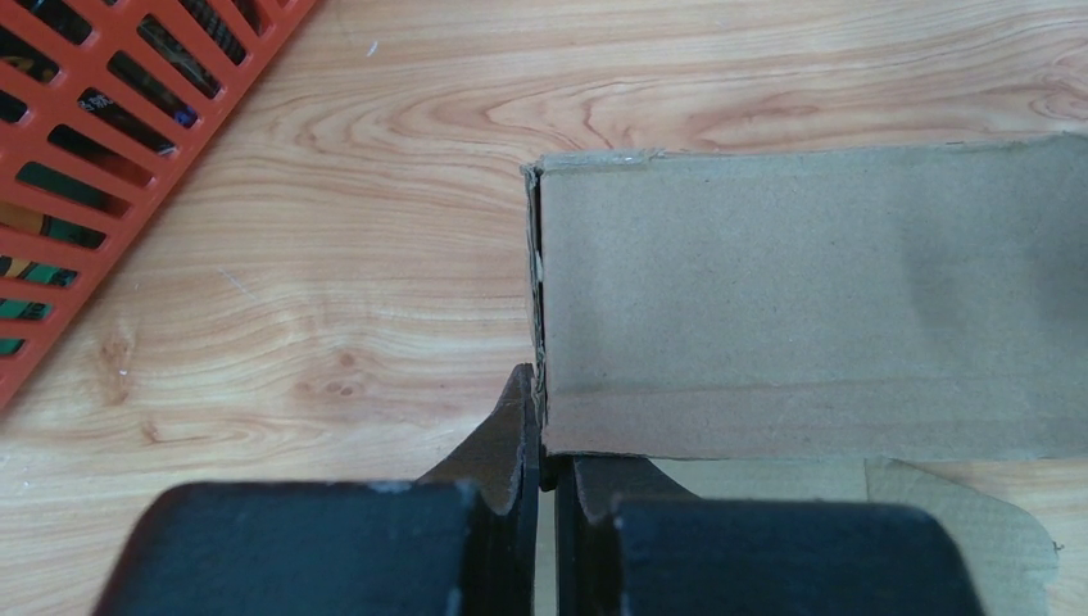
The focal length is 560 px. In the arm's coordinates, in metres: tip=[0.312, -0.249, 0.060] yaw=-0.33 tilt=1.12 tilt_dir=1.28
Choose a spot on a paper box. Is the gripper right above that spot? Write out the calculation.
Paper box: at (802, 304)
Spot straight below the gripper: (548, 378)
Gap right in the image ≈ 0.047 m
Gap up in the image ≈ 0.007 m
Image right, in the arm's axes = (cos(yaw), sin(yaw)) = (cos(-0.33), sin(-0.33)) = (0.946, -0.324)
Image up, in the arm's axes = (-sin(yaw), cos(yaw)) = (0.324, 0.946)
Move = gap right × image right + gap up × image up = 0.047 × (0.946, -0.324) + 0.007 × (0.324, 0.946) = (0.047, -0.009) m
New position = tip + move = (0.312, -0.249) + (0.047, -0.009) = (0.359, -0.258) m
Length of the move = √(0.047² + (-0.009)²) = 0.048 m
Lined up (within 0.02 m)? 0.048 ≥ 0.02, so no
